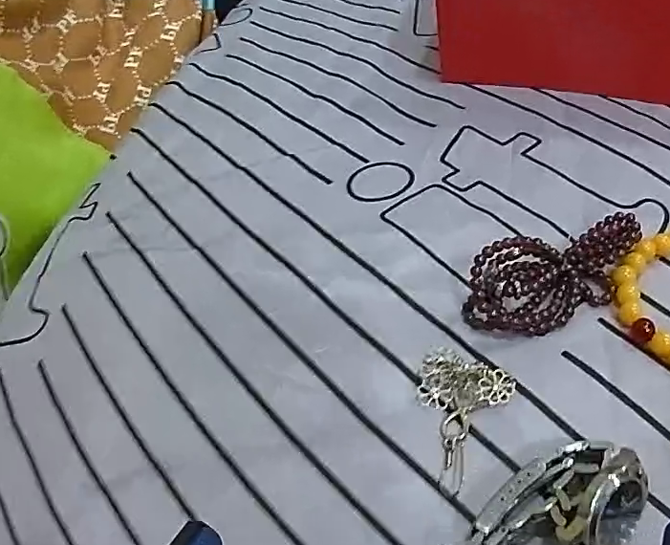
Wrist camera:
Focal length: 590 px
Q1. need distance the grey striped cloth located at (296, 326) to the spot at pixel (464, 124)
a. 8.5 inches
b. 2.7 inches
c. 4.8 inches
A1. c

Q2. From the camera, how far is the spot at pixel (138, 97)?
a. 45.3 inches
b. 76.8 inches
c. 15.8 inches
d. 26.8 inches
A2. c

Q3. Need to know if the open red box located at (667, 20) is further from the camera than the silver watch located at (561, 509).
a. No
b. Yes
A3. b

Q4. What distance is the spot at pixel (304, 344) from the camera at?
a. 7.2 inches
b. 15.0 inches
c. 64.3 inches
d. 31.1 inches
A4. a

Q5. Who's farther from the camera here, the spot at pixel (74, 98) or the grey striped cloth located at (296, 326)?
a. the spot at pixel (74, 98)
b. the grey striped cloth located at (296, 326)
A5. a

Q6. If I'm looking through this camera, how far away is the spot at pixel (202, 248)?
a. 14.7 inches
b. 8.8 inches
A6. b

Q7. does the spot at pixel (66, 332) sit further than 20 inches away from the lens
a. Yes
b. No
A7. b

